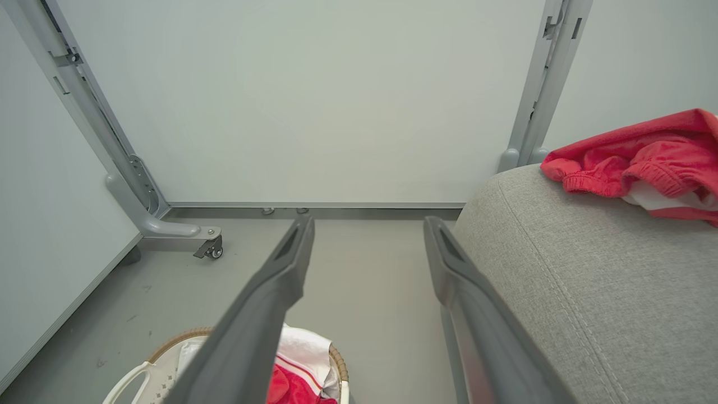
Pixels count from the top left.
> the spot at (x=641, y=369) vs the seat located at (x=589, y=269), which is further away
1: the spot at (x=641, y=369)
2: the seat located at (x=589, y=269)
2
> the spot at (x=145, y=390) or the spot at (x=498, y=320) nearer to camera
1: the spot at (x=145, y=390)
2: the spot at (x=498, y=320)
2
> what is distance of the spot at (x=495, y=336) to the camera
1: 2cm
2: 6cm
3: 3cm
2
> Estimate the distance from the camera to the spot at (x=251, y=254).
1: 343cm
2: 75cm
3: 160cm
2
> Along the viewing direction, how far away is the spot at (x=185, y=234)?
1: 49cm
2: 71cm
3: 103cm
2
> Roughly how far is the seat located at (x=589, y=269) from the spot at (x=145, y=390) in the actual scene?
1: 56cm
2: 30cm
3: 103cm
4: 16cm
1
